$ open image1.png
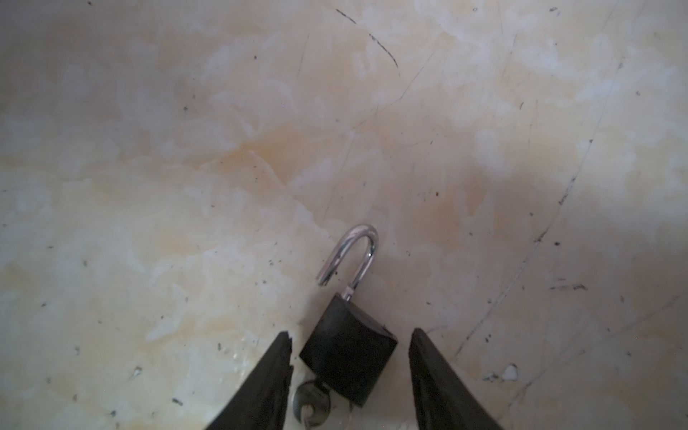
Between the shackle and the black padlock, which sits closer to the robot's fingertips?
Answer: The black padlock
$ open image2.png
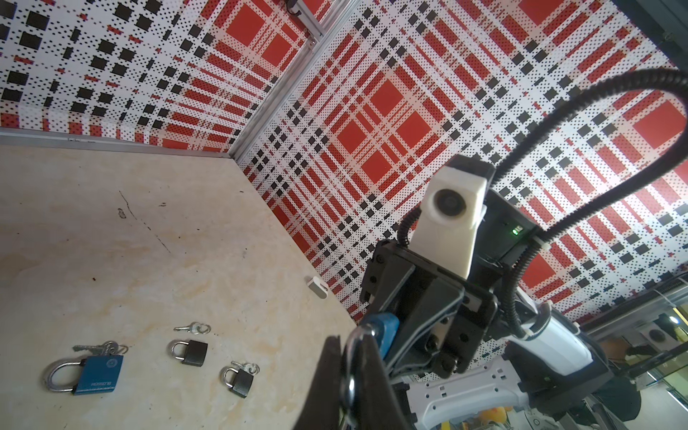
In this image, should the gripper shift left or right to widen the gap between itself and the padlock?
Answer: Right
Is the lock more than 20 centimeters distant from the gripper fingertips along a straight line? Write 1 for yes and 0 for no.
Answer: 1
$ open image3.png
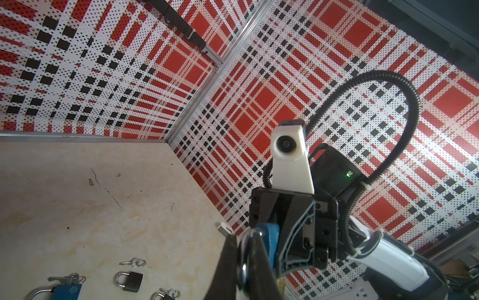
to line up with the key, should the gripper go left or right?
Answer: Left
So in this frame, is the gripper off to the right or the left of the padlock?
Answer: Right
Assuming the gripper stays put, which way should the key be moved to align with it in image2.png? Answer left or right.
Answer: Right
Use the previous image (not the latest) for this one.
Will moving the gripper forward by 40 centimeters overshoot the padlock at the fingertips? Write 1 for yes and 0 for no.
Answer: 1
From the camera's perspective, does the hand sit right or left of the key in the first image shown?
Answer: Right
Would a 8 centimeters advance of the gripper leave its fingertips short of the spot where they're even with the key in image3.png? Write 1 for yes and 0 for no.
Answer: 1
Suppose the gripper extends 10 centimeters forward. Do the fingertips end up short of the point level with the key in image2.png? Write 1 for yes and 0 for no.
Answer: 1
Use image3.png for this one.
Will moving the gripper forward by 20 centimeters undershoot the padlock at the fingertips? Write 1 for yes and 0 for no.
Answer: 0
